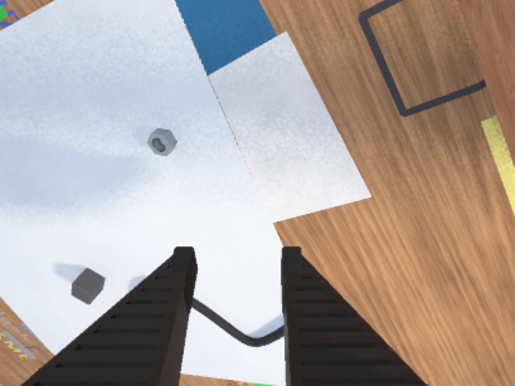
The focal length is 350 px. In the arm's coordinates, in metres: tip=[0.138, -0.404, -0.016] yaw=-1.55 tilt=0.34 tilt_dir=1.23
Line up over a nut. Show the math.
Nut: pixel (159, 145)
Going straight down, the gripper lands at: (282, 176)
Gap right in the picture ≈ -0.069 m
Gap up in the picture ≈ 0.007 m
Picture right, in the arm's axes = (cos(yaw), sin(yaw)) = (cos(-1.55), sin(-1.55)) = (0.021, -1.000)
Picture up, in the arm's axes = (-sin(yaw), cos(yaw)) = (1.000, 0.021)
Move = gap right * picture right + gap up * picture up = -0.069 * (0.021, -1.000) + 0.007 * (1.000, 0.021) = (0.006, 0.069) m
Target = tip + move = (0.138, -0.404) + (0.006, 0.069) = (0.144, -0.335) m
Distance to move = sqrt(0.006^2 + 0.069^2) = 0.069 m
Lined up to begin with (within 0.02 m)? 0.069 >= 0.02, so no
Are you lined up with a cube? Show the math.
Cube: pixel (87, 286)
Going straight down, the gripper lands at: (282, 176)
Gap right in the picture ≈ -0.150 m
Gap up in the picture ≈ -0.128 m
Picture right, in the arm's axes = (cos(yaw), sin(yaw)) = (cos(-1.55), sin(-1.55)) = (0.021, -1.000)
Picture up, in the arm's axes = (-sin(yaw), cos(yaw)) = (1.000, 0.021)
Move = gap right * picture right + gap up * picture up = -0.150 * (0.021, -1.000) + (-0.128) * (1.000, 0.021) = (-0.131, 0.147) m
Target = tip + move = (0.138, -0.404) + (-0.131, 0.147) = (0.007, -0.257) m
Distance to move = sqrt((-0.131)^2 + 0.147^2) = 0.197 m
Lined up (within 0.02 m)? 0.197 >= 0.02, so no
